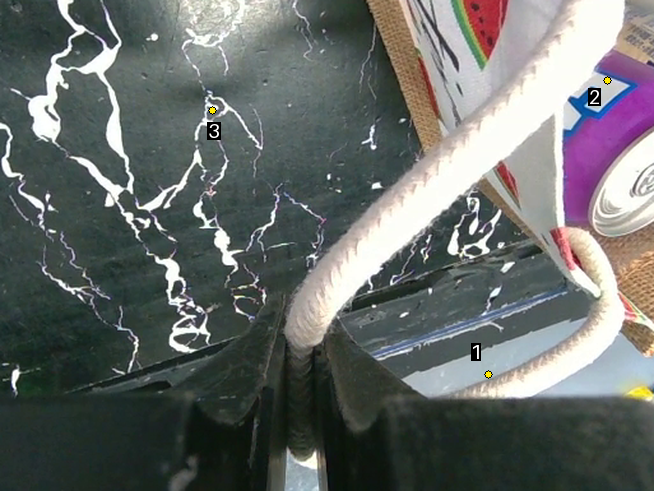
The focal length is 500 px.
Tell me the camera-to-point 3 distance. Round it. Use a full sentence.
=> The distance from the camera to point 3 is 0.23m.
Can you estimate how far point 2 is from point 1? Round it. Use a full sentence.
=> distance from point 1 to point 2 is roughly 0.42m
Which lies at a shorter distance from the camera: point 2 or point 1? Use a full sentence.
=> Of point 2 and point 1, the camera is closer to point 2.
